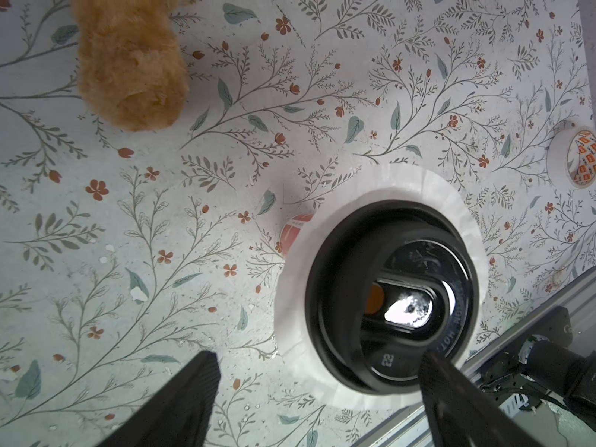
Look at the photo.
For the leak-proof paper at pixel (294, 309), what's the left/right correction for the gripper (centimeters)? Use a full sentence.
The side offset from the fingertips to the leak-proof paper at pixel (294, 309) works out to 1.4 cm left.
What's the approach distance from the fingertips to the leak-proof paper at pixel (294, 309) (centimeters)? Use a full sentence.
Along the tool axis, the leak-proof paper at pixel (294, 309) sits beyond the tool tip by 2.2 cm.
